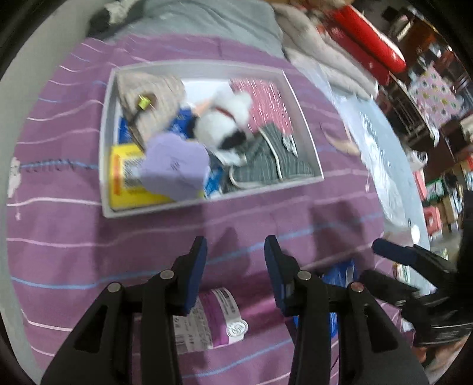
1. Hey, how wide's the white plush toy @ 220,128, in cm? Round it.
My estimate is 6 cm.
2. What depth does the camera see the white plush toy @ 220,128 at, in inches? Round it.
I'd estimate 7 in.
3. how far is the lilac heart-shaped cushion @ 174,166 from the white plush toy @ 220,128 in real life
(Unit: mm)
~63 mm
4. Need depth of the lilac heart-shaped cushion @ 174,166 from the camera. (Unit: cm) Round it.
Roughly 16 cm from the viewpoint.
